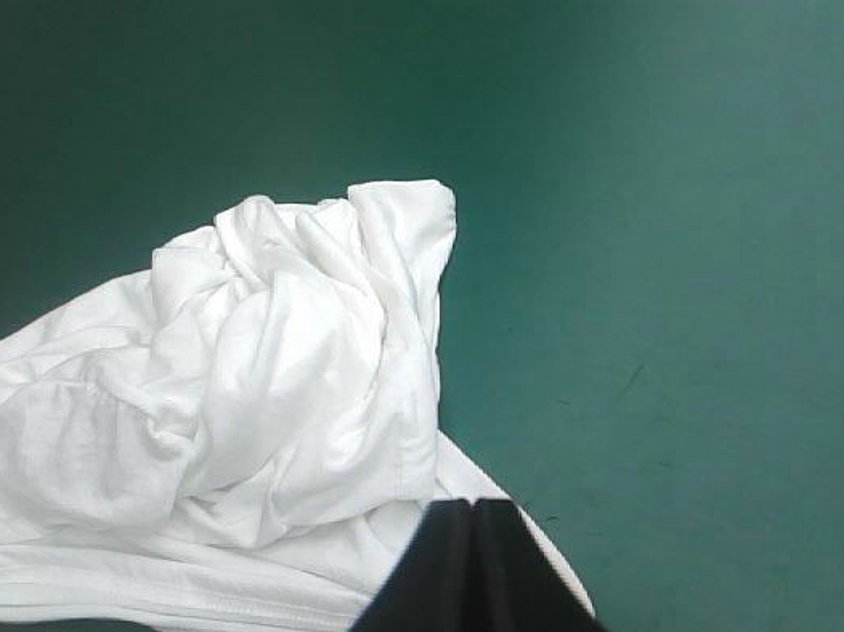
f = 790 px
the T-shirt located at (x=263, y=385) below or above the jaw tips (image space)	Above.
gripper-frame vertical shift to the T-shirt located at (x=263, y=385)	Down: 63 mm.
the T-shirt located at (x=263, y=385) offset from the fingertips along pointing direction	211 mm.
